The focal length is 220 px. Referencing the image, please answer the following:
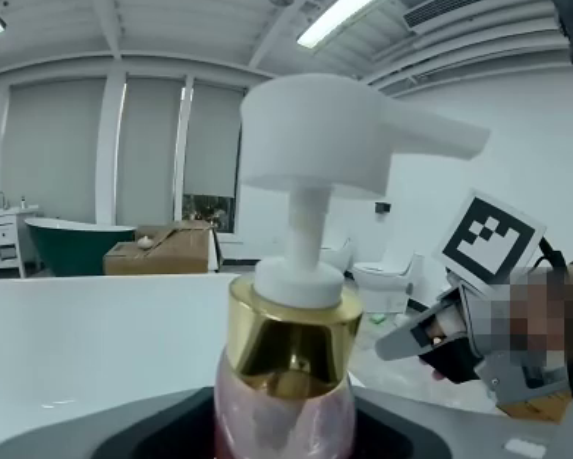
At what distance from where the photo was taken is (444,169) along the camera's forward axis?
2098mm

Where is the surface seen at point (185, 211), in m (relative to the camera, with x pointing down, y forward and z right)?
(-0.280, 2.932, -1.388)

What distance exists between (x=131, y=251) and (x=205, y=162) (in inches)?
74.67

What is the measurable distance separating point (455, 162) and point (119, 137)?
153.08 inches

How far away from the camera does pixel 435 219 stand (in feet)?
7.04

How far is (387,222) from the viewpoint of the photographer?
106.58 inches

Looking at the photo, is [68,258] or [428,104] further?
[428,104]

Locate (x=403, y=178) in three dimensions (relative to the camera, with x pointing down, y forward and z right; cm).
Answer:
(-65.0, 255.4, 139.2)

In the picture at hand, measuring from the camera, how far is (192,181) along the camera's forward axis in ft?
9.66

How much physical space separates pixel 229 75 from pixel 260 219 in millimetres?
2134

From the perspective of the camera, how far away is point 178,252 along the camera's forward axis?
144.9 cm

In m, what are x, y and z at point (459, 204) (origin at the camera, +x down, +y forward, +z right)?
(-0.312, 1.928, 1.685)

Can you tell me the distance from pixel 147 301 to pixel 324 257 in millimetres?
2372

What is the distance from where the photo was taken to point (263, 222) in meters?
3.31

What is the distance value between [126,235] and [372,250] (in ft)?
9.67

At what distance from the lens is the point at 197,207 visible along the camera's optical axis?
300.3cm

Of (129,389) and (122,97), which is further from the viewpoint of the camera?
(122,97)

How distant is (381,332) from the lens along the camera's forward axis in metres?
1.59

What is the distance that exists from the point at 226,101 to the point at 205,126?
49.2 centimetres

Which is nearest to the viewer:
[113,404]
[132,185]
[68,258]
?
[113,404]

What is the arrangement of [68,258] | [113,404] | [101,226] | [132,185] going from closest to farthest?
1. [113,404]
2. [68,258]
3. [101,226]
4. [132,185]

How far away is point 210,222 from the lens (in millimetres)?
3103

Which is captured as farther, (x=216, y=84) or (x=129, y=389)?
(x=216, y=84)
